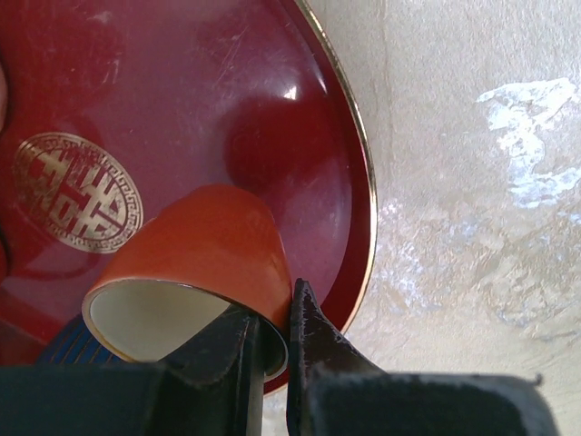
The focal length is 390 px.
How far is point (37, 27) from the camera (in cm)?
15.6
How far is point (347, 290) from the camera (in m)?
0.187
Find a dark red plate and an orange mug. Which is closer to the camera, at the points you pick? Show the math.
Dark red plate: pixel (178, 94), depth ≈ 16.3 cm
Orange mug: pixel (200, 262), depth ≈ 10.1 cm
Comparison: 10.1 < 16.3
Answer: orange mug
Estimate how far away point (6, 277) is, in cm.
24.2
